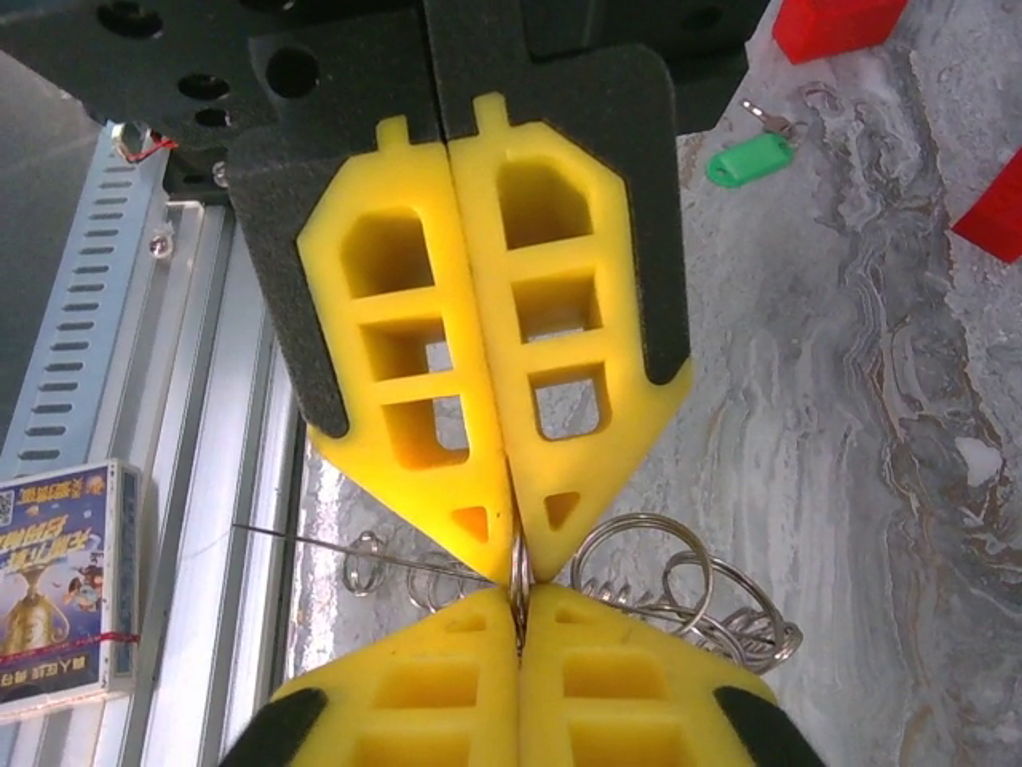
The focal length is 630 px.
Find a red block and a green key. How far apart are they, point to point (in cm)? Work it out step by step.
Red block: at (815, 27), depth ≈ 34.0 cm
Green key: at (760, 155), depth ≈ 33.0 cm
Difference in the image plane ≈ 8.3 cm
Depth difference = 34.0 − 33.0 = 1.0 cm
Total distance = √(difference in the image plane² + depth difference²) = √(8.3² + 1.0²) = 8.4 cm
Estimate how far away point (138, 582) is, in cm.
24.7
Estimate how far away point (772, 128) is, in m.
0.341
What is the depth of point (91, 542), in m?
0.238
